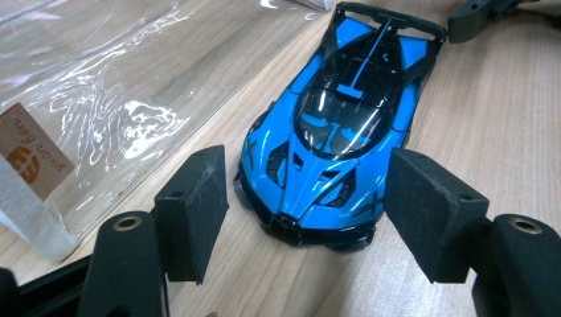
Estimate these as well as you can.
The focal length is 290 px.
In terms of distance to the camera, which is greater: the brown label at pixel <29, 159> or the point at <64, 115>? the point at <64, 115>
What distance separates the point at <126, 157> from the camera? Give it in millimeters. 148 mm
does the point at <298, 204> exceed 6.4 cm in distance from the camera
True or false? true
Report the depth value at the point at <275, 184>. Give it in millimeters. 116 mm
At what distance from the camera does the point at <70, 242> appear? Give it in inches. 4.8 in
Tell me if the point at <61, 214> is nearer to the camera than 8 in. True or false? true
